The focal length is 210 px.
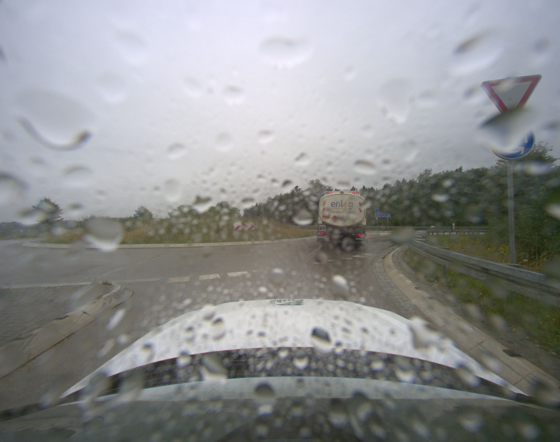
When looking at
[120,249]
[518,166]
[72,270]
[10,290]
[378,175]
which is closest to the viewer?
[10,290]

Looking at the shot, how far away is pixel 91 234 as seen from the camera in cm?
1626

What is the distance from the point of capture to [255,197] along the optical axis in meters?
15.6

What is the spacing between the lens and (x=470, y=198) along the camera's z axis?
40.1 m

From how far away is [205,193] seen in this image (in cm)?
1477

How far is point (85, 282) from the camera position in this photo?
4578 millimetres

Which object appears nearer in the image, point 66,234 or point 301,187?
point 301,187

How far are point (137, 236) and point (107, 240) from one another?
1731 mm

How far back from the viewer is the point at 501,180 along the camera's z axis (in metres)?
13.3

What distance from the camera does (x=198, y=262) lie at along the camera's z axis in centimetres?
1425

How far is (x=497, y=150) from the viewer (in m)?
3.69

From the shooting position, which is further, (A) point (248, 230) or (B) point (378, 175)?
(A) point (248, 230)

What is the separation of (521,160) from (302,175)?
1400 cm

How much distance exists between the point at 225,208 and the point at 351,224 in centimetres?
894

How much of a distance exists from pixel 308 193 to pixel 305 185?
48 cm

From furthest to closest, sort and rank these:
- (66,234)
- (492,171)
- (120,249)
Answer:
1. (66,234)
2. (492,171)
3. (120,249)

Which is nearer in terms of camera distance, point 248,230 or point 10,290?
point 10,290

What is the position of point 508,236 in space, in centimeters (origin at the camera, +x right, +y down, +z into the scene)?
(993, 75, 929)

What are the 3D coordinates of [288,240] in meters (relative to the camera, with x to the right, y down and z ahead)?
(0.29, 1.50, 15.09)

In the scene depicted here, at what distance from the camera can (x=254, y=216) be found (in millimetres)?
15745

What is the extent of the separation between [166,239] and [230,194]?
523 centimetres

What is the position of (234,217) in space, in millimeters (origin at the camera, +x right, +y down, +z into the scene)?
(-3687, -186, 15613)

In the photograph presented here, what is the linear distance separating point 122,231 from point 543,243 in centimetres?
2380
